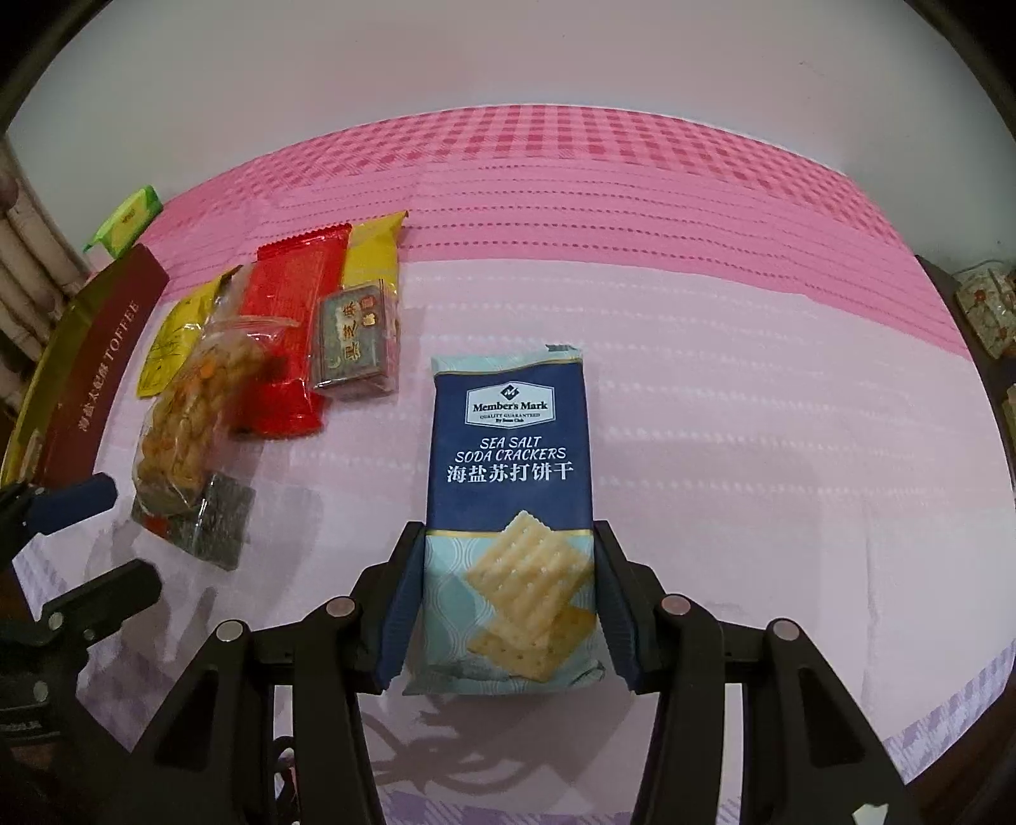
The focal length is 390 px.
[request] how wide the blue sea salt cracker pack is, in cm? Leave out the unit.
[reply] 4.8
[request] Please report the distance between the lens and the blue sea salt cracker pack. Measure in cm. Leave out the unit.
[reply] 10.1
